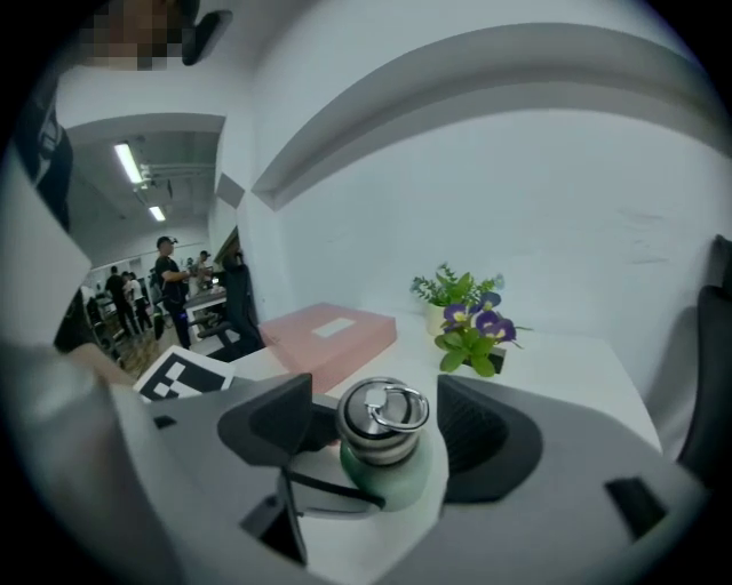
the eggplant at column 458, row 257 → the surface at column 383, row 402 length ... No eggplant visible
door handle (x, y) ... Not in the image
the surface at column 483, row 144 range from camera ... 311mm
